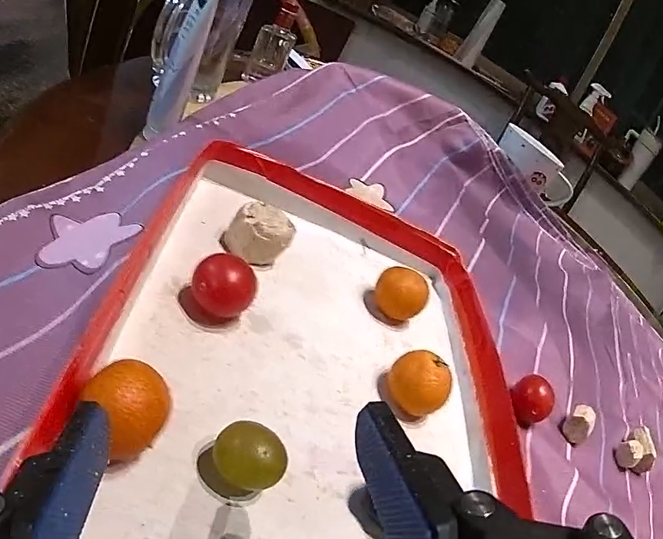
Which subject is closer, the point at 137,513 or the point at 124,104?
the point at 137,513

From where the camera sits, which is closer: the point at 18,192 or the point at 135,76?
the point at 18,192

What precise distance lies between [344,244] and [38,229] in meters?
0.205

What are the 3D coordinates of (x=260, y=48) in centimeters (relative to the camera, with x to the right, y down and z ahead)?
(-9.0, -31.9, 62.5)

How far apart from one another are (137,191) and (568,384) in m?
0.370

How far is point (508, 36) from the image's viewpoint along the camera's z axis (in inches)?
60.44

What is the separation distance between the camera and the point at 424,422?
242 mm

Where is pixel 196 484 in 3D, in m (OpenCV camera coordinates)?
(-0.047, 0.080, 0.156)

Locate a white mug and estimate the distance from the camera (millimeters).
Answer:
(531, 164), 610 millimeters

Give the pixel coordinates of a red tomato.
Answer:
[223, 287]

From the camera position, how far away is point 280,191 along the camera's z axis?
0.325 m

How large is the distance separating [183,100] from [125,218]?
151mm

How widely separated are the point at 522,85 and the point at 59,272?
177.2 cm

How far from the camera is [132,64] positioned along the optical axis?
525 mm

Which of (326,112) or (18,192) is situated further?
(326,112)

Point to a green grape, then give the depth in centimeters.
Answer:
[249, 455], 15.4 centimeters

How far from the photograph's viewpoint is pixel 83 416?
10.3cm

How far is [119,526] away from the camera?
0.129 meters

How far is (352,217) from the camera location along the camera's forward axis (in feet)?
1.112

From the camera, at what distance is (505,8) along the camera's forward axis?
1487mm

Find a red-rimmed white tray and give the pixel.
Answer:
(475, 307)
